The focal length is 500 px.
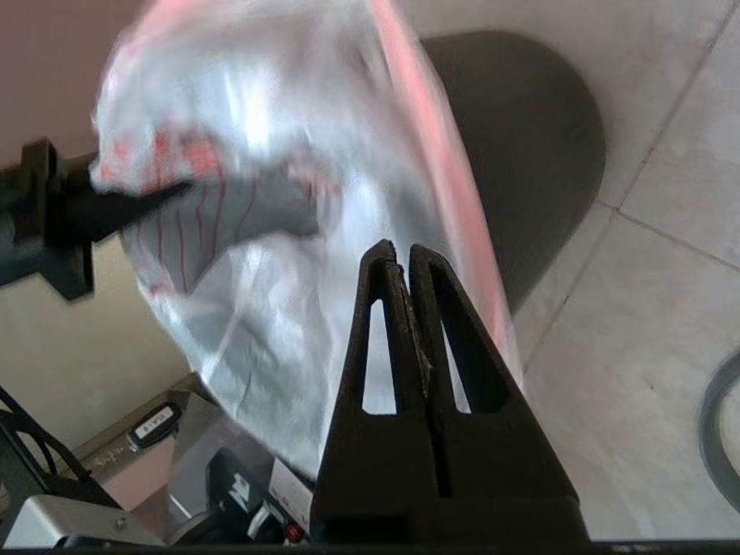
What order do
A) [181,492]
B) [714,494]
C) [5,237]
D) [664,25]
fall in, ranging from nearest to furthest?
[5,237], [664,25], [714,494], [181,492]

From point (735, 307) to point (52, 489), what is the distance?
2.102ft

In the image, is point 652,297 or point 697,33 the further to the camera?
point 652,297

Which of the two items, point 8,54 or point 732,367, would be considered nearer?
point 732,367

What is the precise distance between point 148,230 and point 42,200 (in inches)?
2.36

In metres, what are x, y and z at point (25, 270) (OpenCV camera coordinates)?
(-0.200, -0.004, 0.283)

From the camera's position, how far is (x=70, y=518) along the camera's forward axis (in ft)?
1.504

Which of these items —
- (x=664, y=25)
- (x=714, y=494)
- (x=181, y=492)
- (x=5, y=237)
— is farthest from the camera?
(x=181, y=492)

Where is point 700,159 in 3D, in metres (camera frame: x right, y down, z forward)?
(0.254, -0.091, 0.380)

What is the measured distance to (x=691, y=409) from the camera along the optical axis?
1.519ft

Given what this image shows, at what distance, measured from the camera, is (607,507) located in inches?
23.04

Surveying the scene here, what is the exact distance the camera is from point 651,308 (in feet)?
1.464

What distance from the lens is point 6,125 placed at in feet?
1.949

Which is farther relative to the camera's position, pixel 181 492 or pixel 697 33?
pixel 181 492

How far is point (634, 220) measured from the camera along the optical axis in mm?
429

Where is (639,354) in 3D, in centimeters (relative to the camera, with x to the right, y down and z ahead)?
(25.7, 7.4, 47.2)

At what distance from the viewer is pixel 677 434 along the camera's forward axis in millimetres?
485

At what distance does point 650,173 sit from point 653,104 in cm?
5.5

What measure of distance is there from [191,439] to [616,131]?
0.645 metres

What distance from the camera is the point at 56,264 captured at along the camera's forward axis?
28.2 cm

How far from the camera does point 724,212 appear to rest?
383 millimetres

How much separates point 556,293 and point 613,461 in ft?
0.705

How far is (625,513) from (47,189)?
653 millimetres
